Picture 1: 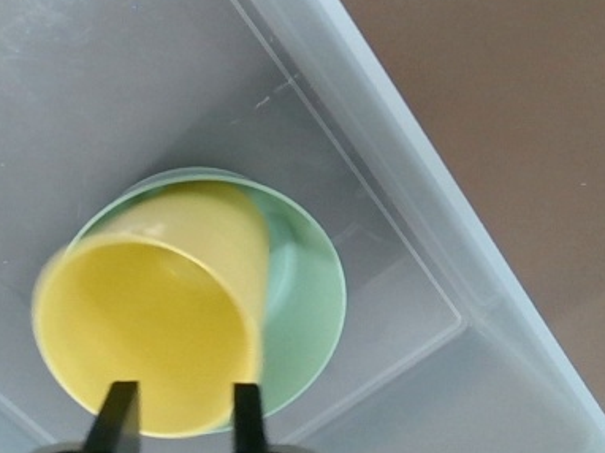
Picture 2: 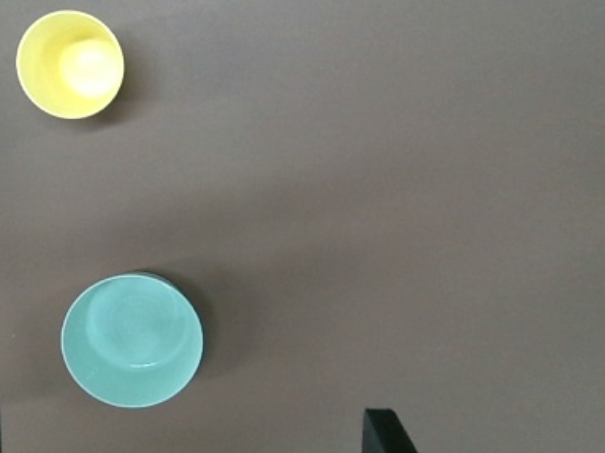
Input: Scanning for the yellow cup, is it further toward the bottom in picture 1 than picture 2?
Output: Yes
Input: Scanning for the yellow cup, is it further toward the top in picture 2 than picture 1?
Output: Yes
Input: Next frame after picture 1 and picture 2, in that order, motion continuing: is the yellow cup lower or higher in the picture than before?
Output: Higher
